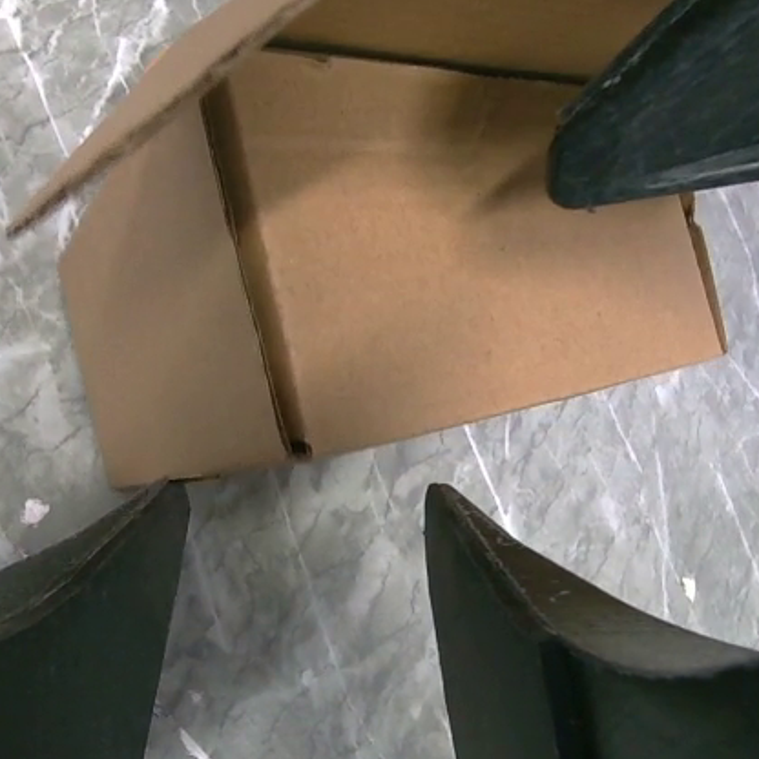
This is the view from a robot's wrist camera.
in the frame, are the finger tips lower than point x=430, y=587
no

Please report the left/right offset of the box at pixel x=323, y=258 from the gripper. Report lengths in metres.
right: 0.005 meters

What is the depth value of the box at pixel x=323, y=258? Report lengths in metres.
0.105 meters

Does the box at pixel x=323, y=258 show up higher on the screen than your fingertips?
yes

